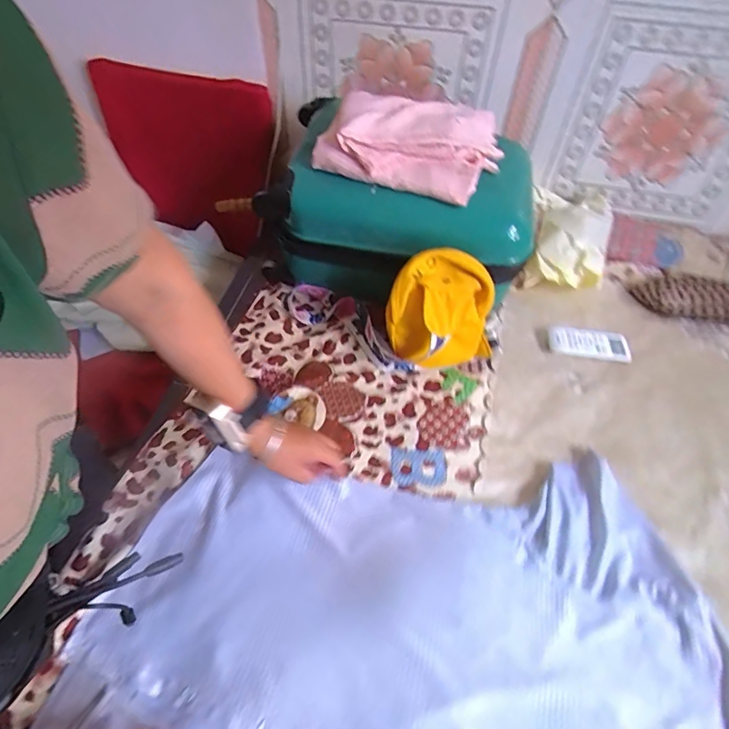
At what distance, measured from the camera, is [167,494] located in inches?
23.41

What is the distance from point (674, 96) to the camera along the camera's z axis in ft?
2.563

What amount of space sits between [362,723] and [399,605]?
0.366 feet

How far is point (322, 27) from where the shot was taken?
78.8cm

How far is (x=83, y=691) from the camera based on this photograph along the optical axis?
458 millimetres

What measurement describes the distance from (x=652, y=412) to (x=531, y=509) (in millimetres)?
267

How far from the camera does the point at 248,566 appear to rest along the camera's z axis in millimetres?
528

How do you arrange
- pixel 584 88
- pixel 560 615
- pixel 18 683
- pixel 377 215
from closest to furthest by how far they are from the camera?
pixel 18 683 < pixel 560 615 < pixel 377 215 < pixel 584 88

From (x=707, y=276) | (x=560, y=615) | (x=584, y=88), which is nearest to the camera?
(x=560, y=615)

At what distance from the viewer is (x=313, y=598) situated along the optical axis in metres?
0.506

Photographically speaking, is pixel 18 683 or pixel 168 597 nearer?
pixel 18 683

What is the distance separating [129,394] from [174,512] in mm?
626

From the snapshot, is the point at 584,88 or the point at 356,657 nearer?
the point at 356,657

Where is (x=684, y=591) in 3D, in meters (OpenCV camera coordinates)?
(0.374, 0.265, 0.532)

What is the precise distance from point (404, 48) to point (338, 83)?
13.6cm

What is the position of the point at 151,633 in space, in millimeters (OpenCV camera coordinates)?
(-227, 287, 485)

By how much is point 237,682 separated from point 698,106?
1105 millimetres

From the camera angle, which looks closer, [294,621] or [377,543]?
[294,621]

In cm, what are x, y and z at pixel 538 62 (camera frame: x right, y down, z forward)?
(29.7, -51.8, 78.0)

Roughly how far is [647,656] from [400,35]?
96.5 centimetres

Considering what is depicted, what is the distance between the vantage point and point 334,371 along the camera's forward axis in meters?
0.707

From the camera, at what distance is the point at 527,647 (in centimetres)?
48.9

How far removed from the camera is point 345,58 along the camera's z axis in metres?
0.821
